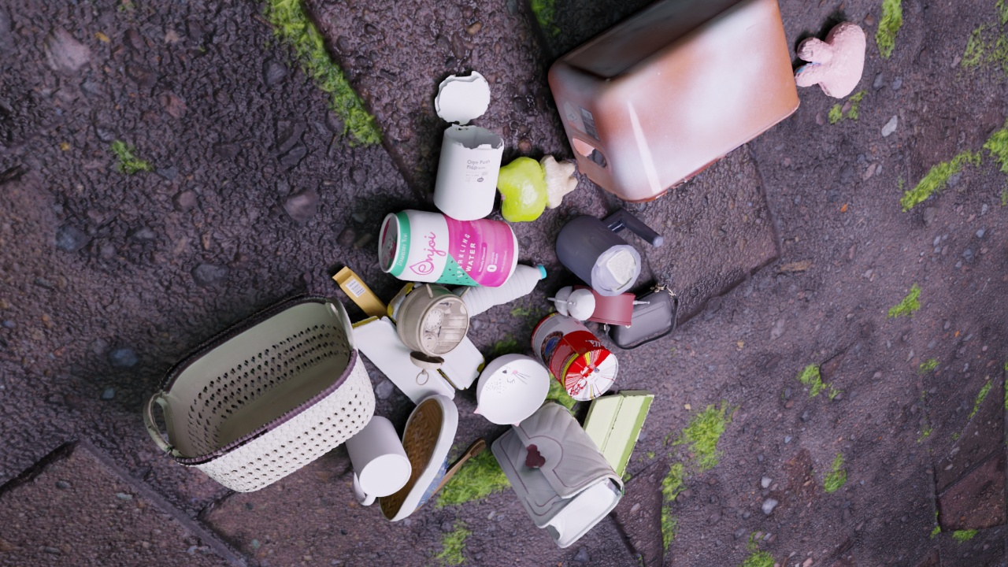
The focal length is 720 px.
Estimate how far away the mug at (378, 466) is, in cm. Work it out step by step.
Edge pixels: (370, 419), (400, 489)
True span: about 10.9 cm
Span in the image = sqrt((400 - 370)^2 + (489 - 419)^2) = 76 px
Distance = focal length * true span / span in the image = 720 * 10.9 / 76 = 103.3 cm
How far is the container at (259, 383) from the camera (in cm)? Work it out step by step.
Edge pixels: (148, 432), (351, 323)
True span: about 27.9 cm
Span in the image = sqrt((351 - 148)^2 + (432 - 323)^2) = 230 px
Distance = focal length * true span / span in the image = 720 * 27.9 / 230 = 87.3 cm
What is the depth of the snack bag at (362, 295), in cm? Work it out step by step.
Edge pixels: (338, 270), (382, 316)
True span: about 8.3 cm
Span in the image = sqrt((382 - 338)^2 + (316 - 270)^2) = 64 px
Distance = focal length * true span / span in the image = 720 * 8.3 / 64 = 93.4 cm
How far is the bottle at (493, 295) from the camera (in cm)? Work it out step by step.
Edge pixels: (464, 303), (546, 271)
True span: about 12.3 cm
Span in the image = sqrt((546 - 464)^2 + (303 - 271)^2) = 88 px
Distance = focal length * true span / span in the image = 720 * 12.3 / 88 = 100.6 cm
